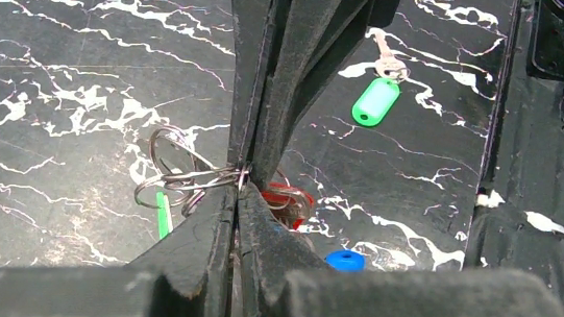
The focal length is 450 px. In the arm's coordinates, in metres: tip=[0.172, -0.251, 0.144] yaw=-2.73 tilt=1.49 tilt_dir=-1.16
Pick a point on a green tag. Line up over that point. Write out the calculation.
Green tag: pixel (372, 106)
Going straight down, the gripper lands at: (235, 188)
Gap right in the picture ≈ 0.103 m
Gap up in the picture ≈ 0.136 m
Picture right, in the arm's axes = (cos(yaw), sin(yaw)) = (cos(-2.73), sin(-2.73)) = (-0.916, -0.400)
Picture up, in the arm's axes = (-sin(yaw), cos(yaw)) = (0.400, -0.916)
Move = gap right × picture right + gap up × picture up = 0.103 × (-0.916, -0.400) + 0.136 × (0.400, -0.916) = (-0.040, -0.166) m
Target = tip + move = (0.172, -0.251) + (-0.040, -0.166) = (0.132, -0.417) m
Length of the move = √((-0.040)² + (-0.166)²) = 0.171 m
Lined up to begin with (within 0.02 m)? 0.171 ≥ 0.02, so no
